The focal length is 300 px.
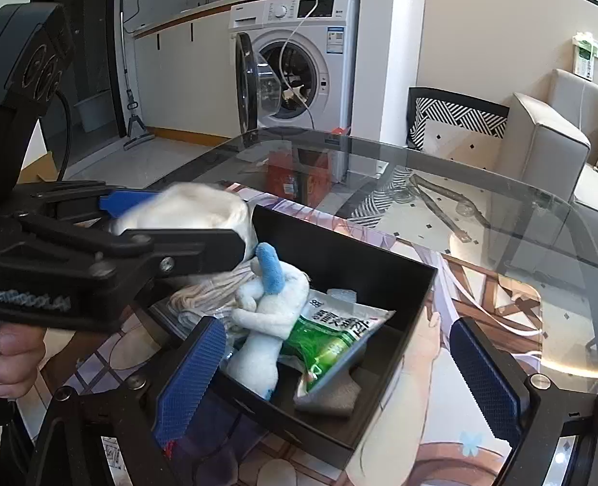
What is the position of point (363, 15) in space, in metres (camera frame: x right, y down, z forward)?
(0.203, -0.829, 0.821)

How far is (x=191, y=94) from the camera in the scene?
5.277 ft

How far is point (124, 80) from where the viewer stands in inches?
67.68

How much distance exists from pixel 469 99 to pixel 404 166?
1.12 meters

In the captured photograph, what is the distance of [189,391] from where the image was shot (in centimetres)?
8.0

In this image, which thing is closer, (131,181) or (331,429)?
(331,429)

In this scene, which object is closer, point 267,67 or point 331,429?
point 331,429

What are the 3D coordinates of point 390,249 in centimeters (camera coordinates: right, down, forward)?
(9.3, 0.6, 29.0)

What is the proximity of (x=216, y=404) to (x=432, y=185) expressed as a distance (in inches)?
17.26

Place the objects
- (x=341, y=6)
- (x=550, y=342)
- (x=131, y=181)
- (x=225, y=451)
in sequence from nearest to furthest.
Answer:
(x=225, y=451)
(x=550, y=342)
(x=341, y=6)
(x=131, y=181)

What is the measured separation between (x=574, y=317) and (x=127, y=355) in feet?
1.41

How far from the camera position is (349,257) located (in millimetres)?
197

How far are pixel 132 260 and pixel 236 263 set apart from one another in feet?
0.17

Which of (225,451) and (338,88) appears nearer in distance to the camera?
(225,451)

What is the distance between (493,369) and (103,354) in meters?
0.27

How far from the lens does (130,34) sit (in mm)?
1547

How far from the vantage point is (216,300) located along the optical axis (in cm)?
16.7

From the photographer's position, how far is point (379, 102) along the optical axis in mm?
1008

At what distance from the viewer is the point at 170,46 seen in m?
1.46

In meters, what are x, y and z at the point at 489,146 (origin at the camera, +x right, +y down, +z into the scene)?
(0.983, -0.512, 1.256)

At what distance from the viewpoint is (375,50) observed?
88.7cm

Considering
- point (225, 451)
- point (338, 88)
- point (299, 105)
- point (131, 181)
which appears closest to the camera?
point (225, 451)

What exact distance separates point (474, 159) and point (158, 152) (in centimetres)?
195.9
